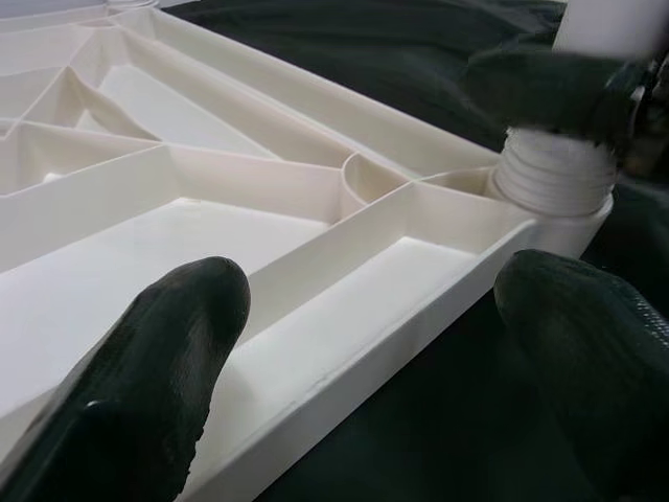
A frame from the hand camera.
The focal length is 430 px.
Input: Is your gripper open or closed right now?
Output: My gripper is open, with a wide gap between its fingers.
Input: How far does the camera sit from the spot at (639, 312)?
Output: The estimated depth of the spot at (639, 312) from the camera is 0.066 meters.
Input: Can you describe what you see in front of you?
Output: A large white plastic piece with raised ribs that divide it into sections lies over a dark surface. A white upright post sits at its corner on the right, with a dark object across it. Two dark gripper fingers reach in from the bottom of the view.
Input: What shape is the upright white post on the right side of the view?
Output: Round, like a cylinder
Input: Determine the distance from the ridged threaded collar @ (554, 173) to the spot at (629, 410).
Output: The spot at (629, 410) lies at a distance from the ridged threaded collar @ (554, 173) of about 0.112 meters.
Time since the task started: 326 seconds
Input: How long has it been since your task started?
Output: 326 seconds
